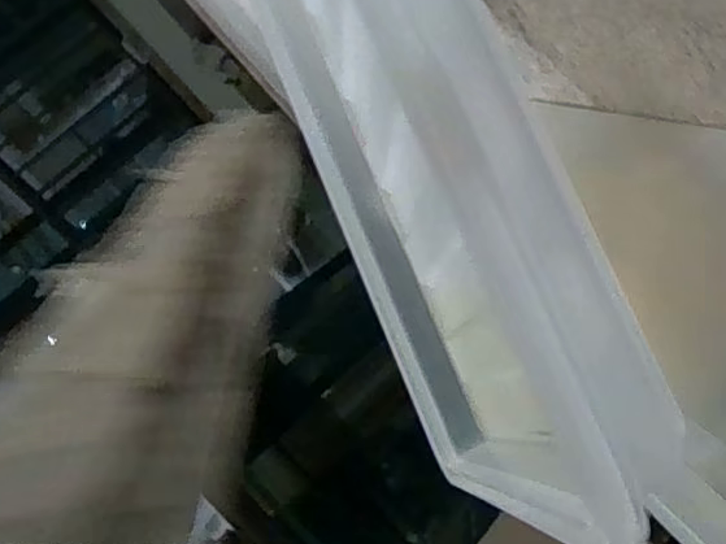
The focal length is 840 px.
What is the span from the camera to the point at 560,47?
0.284 m

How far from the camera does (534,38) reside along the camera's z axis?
0.971 ft

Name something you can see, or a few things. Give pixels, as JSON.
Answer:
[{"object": "ribbed lid", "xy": [394, 122]}]

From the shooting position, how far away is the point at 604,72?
26.6 cm

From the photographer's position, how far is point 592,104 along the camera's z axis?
29.7cm

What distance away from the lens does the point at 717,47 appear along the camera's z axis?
0.196 meters
